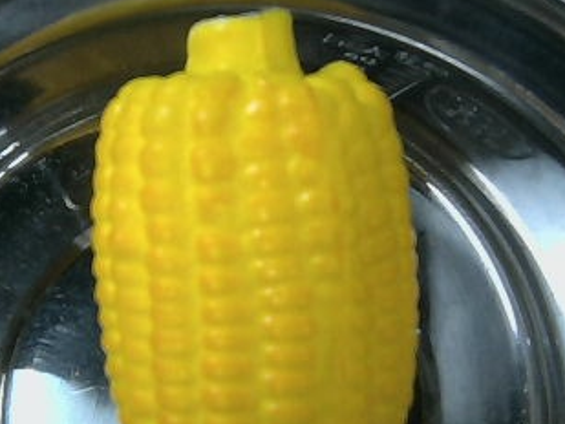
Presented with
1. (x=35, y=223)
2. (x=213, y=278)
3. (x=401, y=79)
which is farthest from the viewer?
(x=35, y=223)

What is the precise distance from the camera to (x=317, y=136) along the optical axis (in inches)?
5.23

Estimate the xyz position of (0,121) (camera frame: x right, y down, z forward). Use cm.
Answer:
(-6.5, -2.1, 18.9)

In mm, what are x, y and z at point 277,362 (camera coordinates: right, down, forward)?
(-1, 23, 131)

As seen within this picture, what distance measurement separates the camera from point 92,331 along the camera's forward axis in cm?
24.8

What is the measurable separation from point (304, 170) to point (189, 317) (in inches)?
1.14

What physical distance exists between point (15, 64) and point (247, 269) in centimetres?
7.9

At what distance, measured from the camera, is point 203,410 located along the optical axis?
0.434 ft

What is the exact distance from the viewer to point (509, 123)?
0.203m

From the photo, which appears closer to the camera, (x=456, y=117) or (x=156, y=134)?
(x=156, y=134)

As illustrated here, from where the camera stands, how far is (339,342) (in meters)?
0.134

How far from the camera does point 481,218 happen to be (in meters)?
0.227

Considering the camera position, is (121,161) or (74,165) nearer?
(121,161)

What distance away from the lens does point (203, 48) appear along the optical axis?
0.143 meters

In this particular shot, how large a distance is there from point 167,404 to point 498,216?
11.9cm

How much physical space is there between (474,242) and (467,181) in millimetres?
19

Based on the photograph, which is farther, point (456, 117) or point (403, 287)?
point (456, 117)

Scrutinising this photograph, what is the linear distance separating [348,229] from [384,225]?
0.033ft

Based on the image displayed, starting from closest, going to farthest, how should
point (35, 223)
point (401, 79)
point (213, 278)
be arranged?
1. point (213, 278)
2. point (401, 79)
3. point (35, 223)

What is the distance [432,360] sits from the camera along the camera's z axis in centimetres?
24.9

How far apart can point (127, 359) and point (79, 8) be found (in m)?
0.075

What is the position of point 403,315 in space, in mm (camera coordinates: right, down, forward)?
(20, 17, 146)

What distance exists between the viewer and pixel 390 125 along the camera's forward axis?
14.6 centimetres
